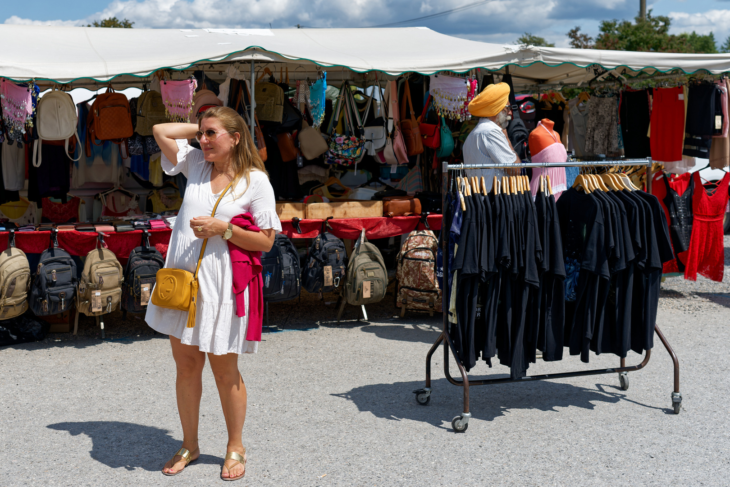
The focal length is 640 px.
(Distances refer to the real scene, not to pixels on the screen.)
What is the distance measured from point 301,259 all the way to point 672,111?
430cm

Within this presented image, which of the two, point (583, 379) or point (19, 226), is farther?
point (19, 226)

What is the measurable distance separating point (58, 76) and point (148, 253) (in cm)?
159

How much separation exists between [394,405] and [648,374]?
6.15ft

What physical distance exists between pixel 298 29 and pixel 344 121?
1723mm

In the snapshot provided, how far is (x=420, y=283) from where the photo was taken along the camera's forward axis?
229 inches

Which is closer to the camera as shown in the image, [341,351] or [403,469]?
[403,469]

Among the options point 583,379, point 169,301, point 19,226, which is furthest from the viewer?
point 19,226

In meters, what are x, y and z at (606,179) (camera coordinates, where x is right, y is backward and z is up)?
(1.47, -3.88, 0.39)

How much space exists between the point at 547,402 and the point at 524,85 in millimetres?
5673

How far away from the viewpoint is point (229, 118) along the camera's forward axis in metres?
2.91

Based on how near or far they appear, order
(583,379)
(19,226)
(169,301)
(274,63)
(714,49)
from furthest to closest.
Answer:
1. (714,49)
2. (274,63)
3. (19,226)
4. (583,379)
5. (169,301)

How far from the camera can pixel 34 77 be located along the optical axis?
5121 millimetres

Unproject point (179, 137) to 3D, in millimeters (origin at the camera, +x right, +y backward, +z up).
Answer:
(-883, -3025, 502)

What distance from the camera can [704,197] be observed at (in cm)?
664

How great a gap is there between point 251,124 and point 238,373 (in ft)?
10.2

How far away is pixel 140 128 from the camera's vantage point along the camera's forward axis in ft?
21.1

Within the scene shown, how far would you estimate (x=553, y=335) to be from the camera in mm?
3707

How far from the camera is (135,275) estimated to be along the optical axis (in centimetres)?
513

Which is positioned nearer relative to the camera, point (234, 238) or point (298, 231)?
point (234, 238)

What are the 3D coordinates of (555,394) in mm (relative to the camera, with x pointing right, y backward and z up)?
(1240, -4141, -980)

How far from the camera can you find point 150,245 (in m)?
5.50

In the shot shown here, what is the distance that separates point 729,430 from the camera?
353 cm
